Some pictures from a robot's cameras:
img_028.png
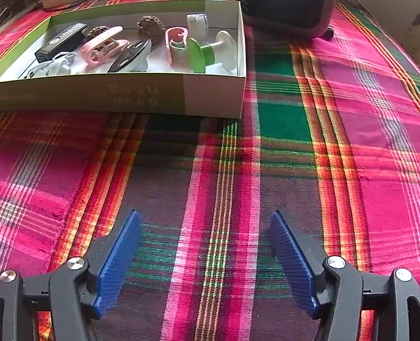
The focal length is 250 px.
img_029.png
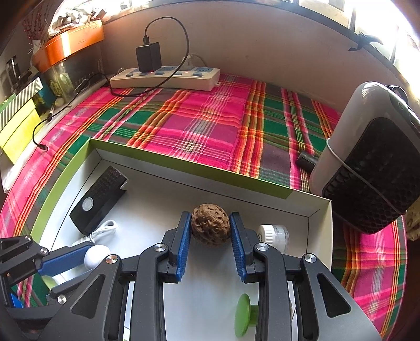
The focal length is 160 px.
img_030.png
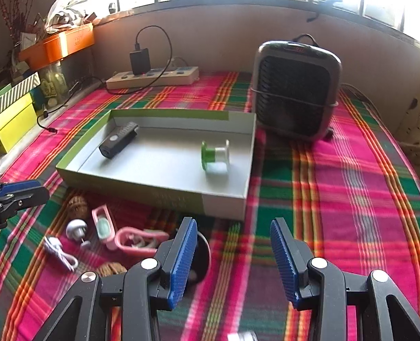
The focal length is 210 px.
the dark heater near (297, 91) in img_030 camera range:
23.4 centimetres
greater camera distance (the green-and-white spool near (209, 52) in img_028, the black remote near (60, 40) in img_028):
The black remote
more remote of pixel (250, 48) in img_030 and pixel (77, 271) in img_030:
Pixel (250, 48) in img_030
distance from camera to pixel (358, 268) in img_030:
14.3 centimetres
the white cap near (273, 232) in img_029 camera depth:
9.9 centimetres
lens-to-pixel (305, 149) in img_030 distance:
26.8 centimetres
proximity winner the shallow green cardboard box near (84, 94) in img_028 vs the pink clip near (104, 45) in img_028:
The shallow green cardboard box
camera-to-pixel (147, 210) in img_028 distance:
13.0 centimetres
